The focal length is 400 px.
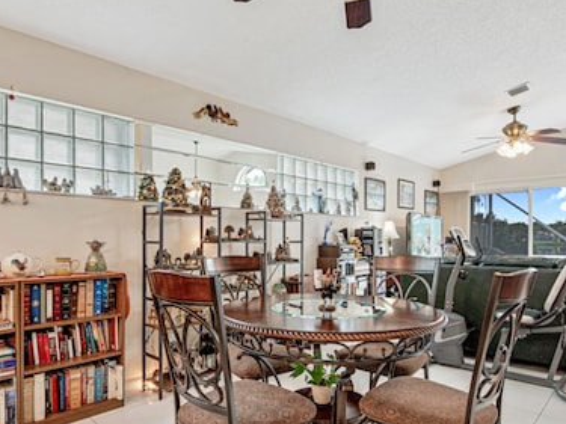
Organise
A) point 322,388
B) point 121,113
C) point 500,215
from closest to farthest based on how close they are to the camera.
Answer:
point 322,388, point 121,113, point 500,215

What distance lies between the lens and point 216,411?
55.6 inches

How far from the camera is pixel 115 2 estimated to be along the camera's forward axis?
2.53 meters

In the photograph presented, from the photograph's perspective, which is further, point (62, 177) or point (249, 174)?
point (249, 174)

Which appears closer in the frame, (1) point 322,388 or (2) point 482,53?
(1) point 322,388

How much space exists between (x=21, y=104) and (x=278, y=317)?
2293 millimetres

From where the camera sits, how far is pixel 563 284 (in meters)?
2.91

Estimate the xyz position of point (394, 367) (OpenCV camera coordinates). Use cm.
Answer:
(59, 82, 207)

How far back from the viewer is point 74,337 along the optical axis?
8.37 ft

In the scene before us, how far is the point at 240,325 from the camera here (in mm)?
1632

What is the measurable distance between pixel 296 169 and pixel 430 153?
122 inches

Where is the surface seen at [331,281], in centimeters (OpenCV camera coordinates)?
(25, 36, 203)

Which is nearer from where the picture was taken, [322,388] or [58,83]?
[322,388]

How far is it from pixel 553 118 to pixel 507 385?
187 inches

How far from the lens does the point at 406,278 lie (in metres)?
4.25

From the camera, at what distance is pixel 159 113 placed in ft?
11.1

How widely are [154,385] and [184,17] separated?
2667mm

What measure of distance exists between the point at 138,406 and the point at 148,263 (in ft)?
3.54

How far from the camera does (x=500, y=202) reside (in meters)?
7.46

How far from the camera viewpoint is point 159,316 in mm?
1628

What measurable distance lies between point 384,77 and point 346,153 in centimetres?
153

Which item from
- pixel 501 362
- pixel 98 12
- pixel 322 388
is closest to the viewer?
pixel 501 362

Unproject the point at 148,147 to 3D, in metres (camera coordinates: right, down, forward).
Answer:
(-1.09, -0.51, 3.29)
